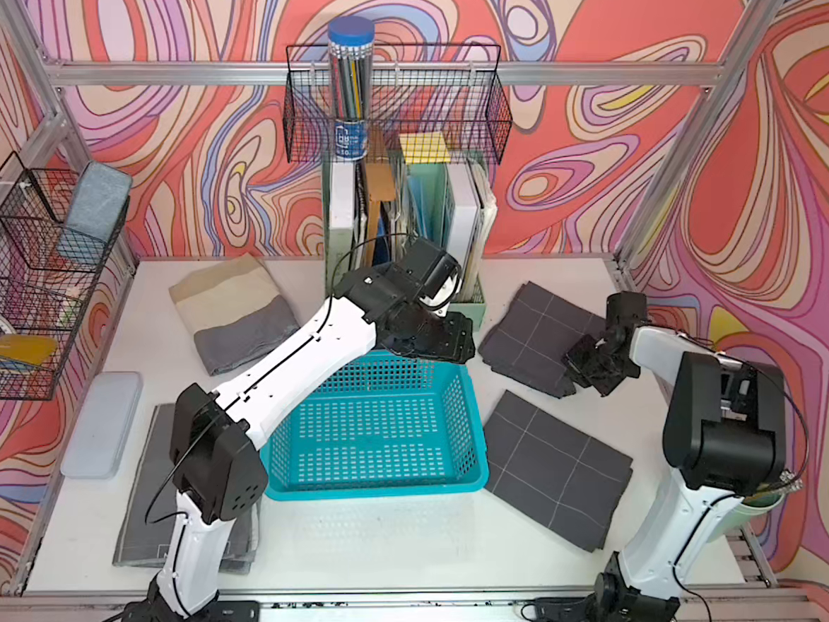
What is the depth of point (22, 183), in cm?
81.3
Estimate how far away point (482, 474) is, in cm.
79.7
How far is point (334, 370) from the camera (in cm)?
56.7
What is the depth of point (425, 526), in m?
0.848
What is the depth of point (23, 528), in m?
0.870
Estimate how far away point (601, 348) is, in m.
0.865
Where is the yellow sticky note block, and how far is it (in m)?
(416, 147), 0.931 m
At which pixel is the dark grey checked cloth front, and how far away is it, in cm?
(567, 481), 88.4 cm
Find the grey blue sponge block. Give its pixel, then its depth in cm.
(100, 196), 82.2 cm
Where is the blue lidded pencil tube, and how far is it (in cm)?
(350, 37), 71.9 cm
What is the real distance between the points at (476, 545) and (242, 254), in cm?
77.8
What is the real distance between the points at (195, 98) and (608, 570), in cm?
102.2
